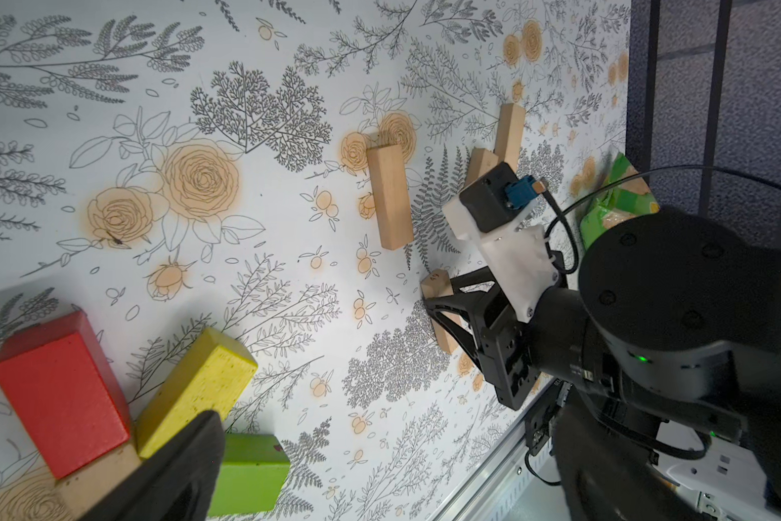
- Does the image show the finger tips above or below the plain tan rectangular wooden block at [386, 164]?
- below
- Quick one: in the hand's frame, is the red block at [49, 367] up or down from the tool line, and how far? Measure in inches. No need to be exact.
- down 1 in
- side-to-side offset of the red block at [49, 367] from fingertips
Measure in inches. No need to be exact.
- left 6 in
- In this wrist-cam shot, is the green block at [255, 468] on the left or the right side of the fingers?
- left
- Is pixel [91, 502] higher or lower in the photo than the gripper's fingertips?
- lower
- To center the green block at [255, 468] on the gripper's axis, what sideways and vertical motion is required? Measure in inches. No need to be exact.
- left 3 in, down 5 in
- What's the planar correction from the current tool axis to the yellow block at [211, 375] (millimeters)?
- left 92 mm, down 59 mm
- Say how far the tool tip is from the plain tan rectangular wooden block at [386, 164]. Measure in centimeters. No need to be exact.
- 19 cm
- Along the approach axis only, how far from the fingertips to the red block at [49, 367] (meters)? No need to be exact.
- 0.04 m
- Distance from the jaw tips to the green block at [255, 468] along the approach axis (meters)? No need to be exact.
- 0.06 m
